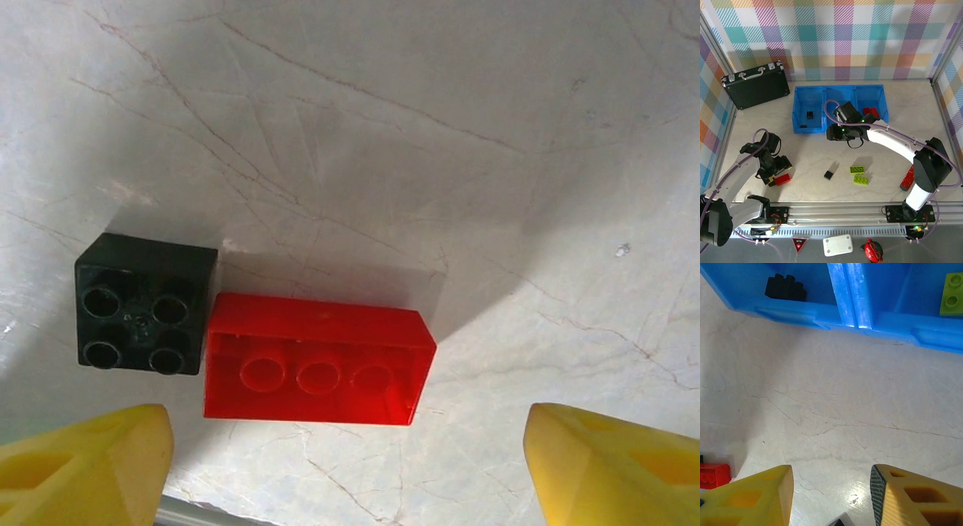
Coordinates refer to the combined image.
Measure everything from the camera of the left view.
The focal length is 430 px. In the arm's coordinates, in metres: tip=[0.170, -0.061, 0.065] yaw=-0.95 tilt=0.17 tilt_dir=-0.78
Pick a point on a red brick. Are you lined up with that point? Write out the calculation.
Red brick: pixel (318, 363)
Spot straight below the gripper: (326, 341)
Offset right in the picture ≈ -0.003 m
Offset up in the picture ≈ -0.006 m
Picture right, in the arm's axes = (cos(yaw), sin(yaw)) = (cos(-0.95), sin(-0.95)) = (0.582, -0.813)
Picture up, in the arm's axes = (-sin(yaw), cos(yaw)) = (0.813, 0.582)
Move = offset right × picture right + offset up × picture up = -0.003 × (0.582, -0.813) + (-0.006) × (0.813, 0.582) = (-0.007, -0.001) m
New position = tip + move = (0.170, -0.061) + (-0.007, -0.001) = (0.163, -0.062) m
Distance to move = √((-0.007)² + (-0.001)²) = 0.007 m
Lined up (within 0.02 m)? 0.007 < 0.02, so yes
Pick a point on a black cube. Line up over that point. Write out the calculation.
Black cube: pixel (144, 306)
Spot straight below the gripper: (326, 341)
Offset right in the picture ≈ -0.048 m
Offset up in the picture ≈ 0.015 m
Picture right, in the arm's axes = (cos(yaw), sin(yaw)) = (cos(-0.95), sin(-0.95)) = (0.582, -0.813)
Picture up, in the arm's axes = (-sin(yaw), cos(yaw)) = (0.813, 0.582)
Move = offset right × picture right + offset up × picture up = -0.048 × (0.582, -0.813) + 0.015 × (0.813, 0.582) = (-0.016, 0.048) m
New position = tip + move = (0.170, -0.061) + (-0.016, 0.048) = (0.154, -0.013) m
Distance to move = √((-0.016)² + 0.048²) = 0.051 m
Lined up already (within 0.02 m)? 0.051 ≥ 0.02, so no
